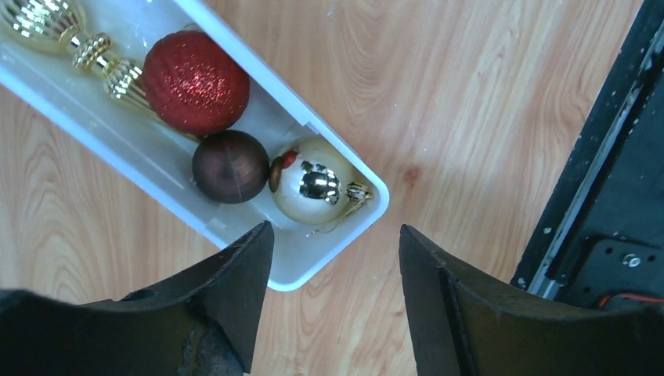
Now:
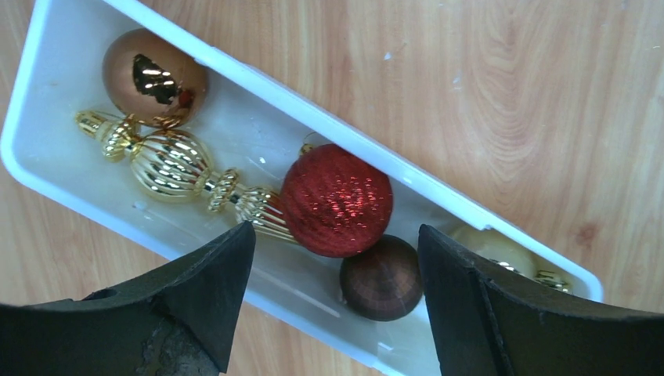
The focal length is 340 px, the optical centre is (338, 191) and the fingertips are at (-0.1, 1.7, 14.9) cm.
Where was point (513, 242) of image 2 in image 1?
[338, 152]
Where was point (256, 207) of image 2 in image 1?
[124, 77]
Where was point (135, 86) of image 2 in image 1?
out of view
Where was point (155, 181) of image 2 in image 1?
[16, 18]
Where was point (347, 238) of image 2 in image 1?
[198, 119]
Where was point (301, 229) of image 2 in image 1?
[158, 102]
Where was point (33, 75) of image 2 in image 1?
out of view
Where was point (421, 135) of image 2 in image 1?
[293, 55]
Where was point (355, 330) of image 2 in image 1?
[199, 206]
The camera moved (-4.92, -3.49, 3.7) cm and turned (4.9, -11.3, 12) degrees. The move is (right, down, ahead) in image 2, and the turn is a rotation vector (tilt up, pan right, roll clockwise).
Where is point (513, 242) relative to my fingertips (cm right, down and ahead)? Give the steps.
In image 1: (338, 152)
Lens distortion: small
With the camera's turn undone = (338, 152) rotated by (-4.9, 11.3, -12) degrees = (400, 174)
Disparity in x = 400 − 513 = -113 px
Pixels from centre = 400 − 338 = 62 px
Depth = (focal length × move right − pixels from centre × move ahead) / disparity = (340 × (-4.92) − 62 × 3.7) / (-113) = (-1672.8 − 229.4) / (-113) = -1902.2 / (-113) = 16.8 cm
Right of the camera = (x − centre x) × depth / focal length = (513 − 338) × 16.8 / 340 = 8.6 cm
Down from the camera = (y − centre y) × depth / focal length = (242 − 191) × 16.8 / 340 = 2.5 cm
From the fingertips = (right, down, depth) − fingertips = (8.6, 2.5, 16.8) − (-0.1, 1.7, 14.9) = (8.7, 0.8, 1.9) cm
If I closed now, would that point be between the fingertips? no
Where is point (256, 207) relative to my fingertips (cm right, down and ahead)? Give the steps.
In image 1: (124, 77)
Lens distortion: small
With the camera's turn undone = (124, 77) rotated by (-4.9, 11.3, -12) degrees = (197, 152)
Disparity in x = 197 − 256 = -59 px
Pixels from centre = 197 − 338 = -141 px
Depth = (focal length × move right − pixels from centre × move ahead) / disparity = (340 × (-4.92) − (-141) × 3.7) / (-59) = (-1672.8 − (-521.7)) / (-59) = -1151.1 / (-59) = 19.5 cm
Right of the camera = (x − centre x) × depth / focal length = (256 − 338) × 19.5 / 340 = -4.7 cm
Down from the camera = (y − centre y) × depth / focal length = (207 − 191) × 19.5 / 340 = 0.9 cm
From the fingertips = (right, down, depth) − fingertips = (-4.7, 0.9, 19.5) − (-0.1, 1.7, 14.9) = (-4.6, -0.8, 4.6) cm
If I closed now, would that point be between the fingertips? no
